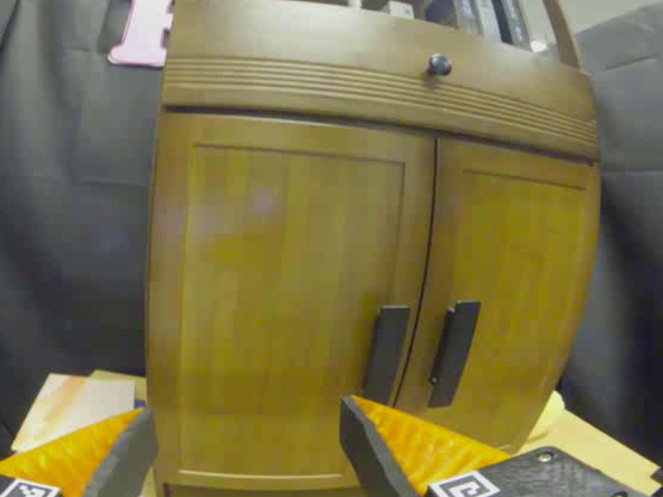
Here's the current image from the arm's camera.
Q1. Tell me the distance from the viewpoint to the dark vertical handle located at [385, 353]. Roughly is fine. Don't use digits.
A1. Thirty-nine centimetres.

Q2. Tell me the distance from the viewpoint to the brown wooden shoe cabinet located at [363, 143]. Roughly is fine. Don't use digits.
A2. Thirty-nine centimetres.

Q3. Tell me the distance from the viewpoint to the round knob located at [439, 66]. Roughly is fine. Don't use digits.
A3. Thirty-eight centimetres.

Q4. Tell me the distance from the viewpoint to the point at [101, 118]. Roughly is fine. Don't use digits.
A4. Seventy-seven centimetres.

Q5. Tell me the distance from the viewpoint to the point at [441, 149]. Roughly is fine. Don't use digits.
A5. Forty-one centimetres.

Q6. Tell me the distance from the viewpoint to the point at [94, 136]. Roughly is fine. Don't use digits.
A6. Seventy-six centimetres.

Q7. how far is it the dark vertical handle located at [385, 353] to the brown wooden shoe cabinet located at [363, 143]
Roughly is fine. Don't use digits.
A7. Twenty-five centimetres.

